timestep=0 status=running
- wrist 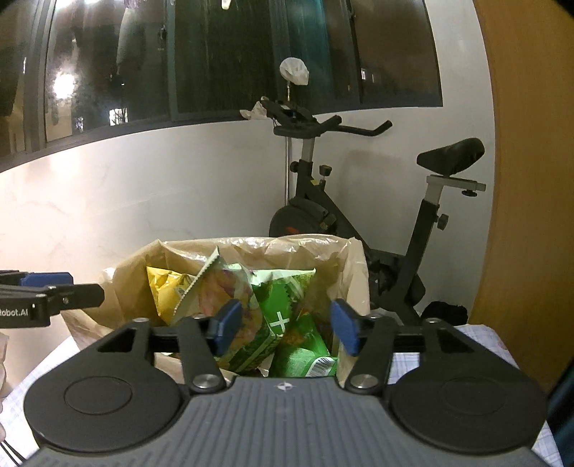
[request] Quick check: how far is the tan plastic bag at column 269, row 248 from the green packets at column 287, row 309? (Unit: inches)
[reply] Around 3.5 inches
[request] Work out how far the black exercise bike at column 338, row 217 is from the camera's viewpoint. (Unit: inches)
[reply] Around 42.7 inches
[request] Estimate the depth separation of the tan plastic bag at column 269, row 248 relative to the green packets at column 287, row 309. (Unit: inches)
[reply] Around 2.4 inches
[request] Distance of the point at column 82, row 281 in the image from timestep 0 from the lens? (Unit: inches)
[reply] Around 34.5 inches
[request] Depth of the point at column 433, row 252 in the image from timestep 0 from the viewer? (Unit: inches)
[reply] Around 40.2 inches
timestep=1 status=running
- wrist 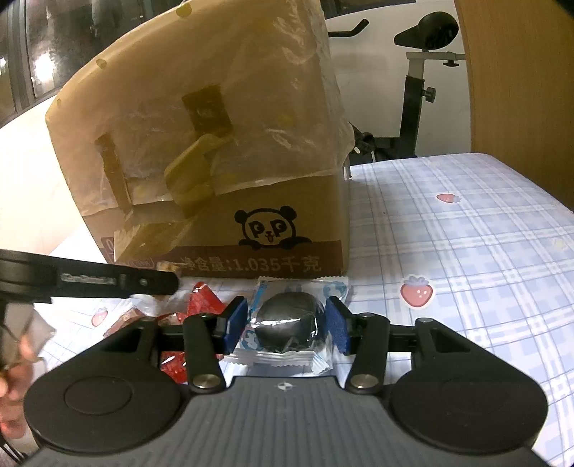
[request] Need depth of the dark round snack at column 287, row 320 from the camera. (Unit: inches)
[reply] Around 5.0 inches
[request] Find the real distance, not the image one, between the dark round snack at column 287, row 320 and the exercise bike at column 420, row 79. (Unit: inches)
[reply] Around 34.4 inches
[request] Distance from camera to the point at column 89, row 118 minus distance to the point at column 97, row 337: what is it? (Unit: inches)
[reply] Around -1.1 inches
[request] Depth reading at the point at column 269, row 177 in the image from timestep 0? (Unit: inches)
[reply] Around 56.9 inches
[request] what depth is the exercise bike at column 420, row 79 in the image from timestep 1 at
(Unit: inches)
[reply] Around 25.9 inches
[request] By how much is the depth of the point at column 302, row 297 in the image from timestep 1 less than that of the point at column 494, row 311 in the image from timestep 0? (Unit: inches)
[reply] 10.1 inches
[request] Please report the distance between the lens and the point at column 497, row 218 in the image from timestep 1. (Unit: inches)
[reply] Around 8.1 inches
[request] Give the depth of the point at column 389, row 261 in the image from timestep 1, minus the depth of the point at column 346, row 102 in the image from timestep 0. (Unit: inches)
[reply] -42.7 inches
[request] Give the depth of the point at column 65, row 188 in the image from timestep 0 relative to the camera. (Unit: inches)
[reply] Around 30.4 inches
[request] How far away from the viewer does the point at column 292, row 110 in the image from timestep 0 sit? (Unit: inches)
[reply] Around 43.2 inches
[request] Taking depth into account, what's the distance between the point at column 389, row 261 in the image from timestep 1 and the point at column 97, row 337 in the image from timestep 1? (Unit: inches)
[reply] Around 10.7 inches
